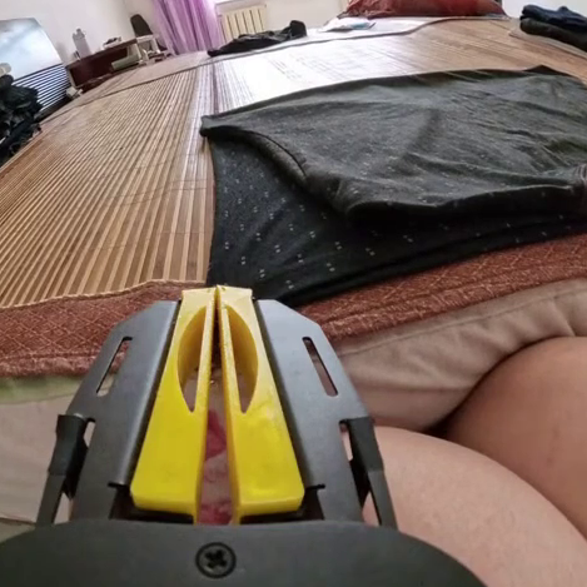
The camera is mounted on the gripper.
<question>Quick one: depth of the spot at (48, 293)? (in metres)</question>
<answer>Roughly 0.313 metres</answer>
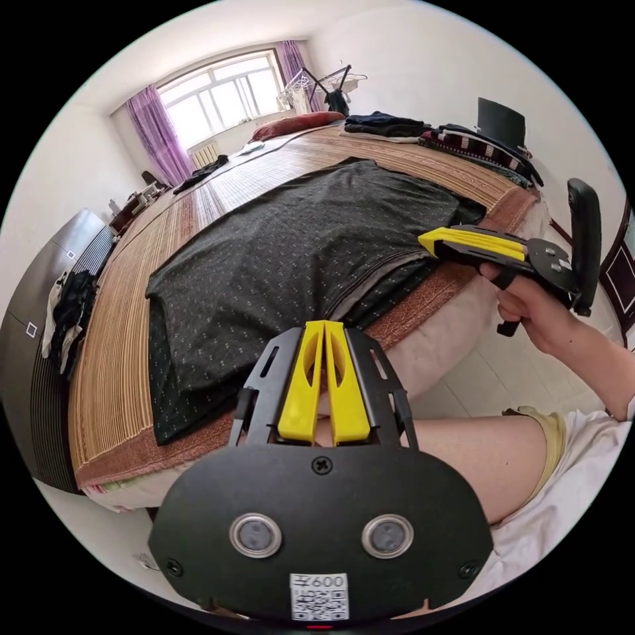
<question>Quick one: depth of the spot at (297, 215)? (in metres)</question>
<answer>Roughly 0.439 metres</answer>
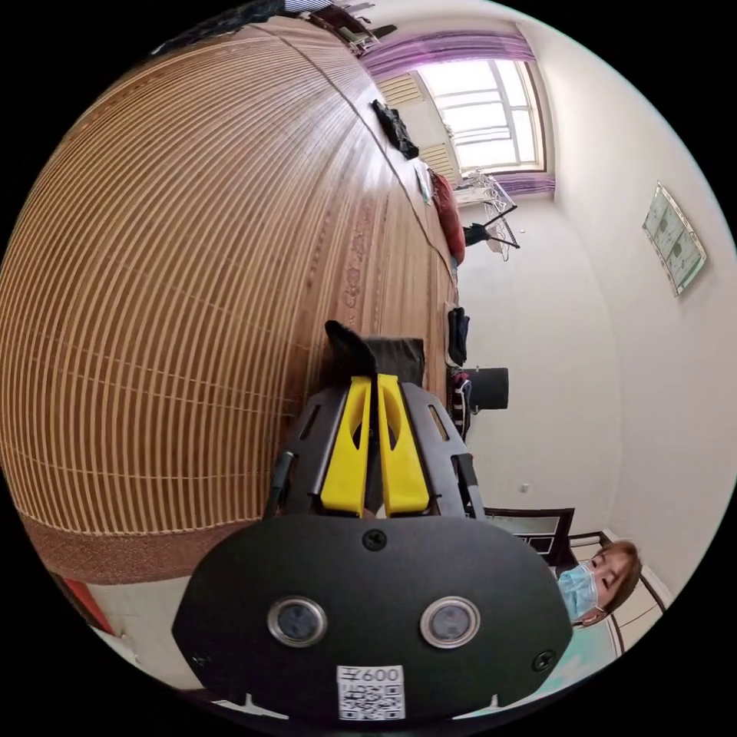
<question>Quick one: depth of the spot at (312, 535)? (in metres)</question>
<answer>Roughly 0.047 metres</answer>
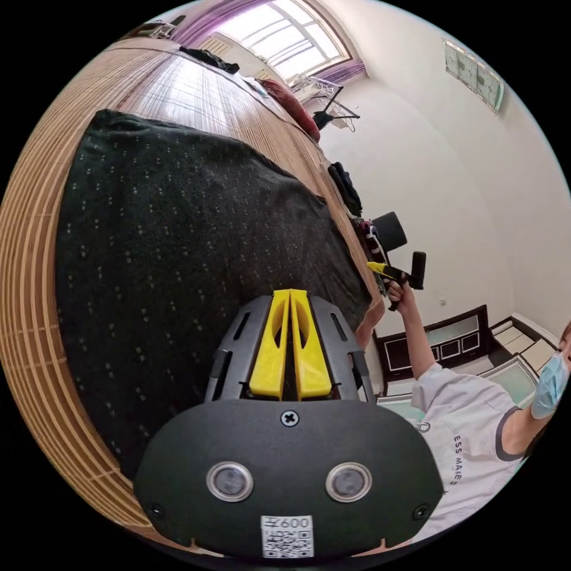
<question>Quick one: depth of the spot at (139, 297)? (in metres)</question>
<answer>Roughly 0.103 metres</answer>
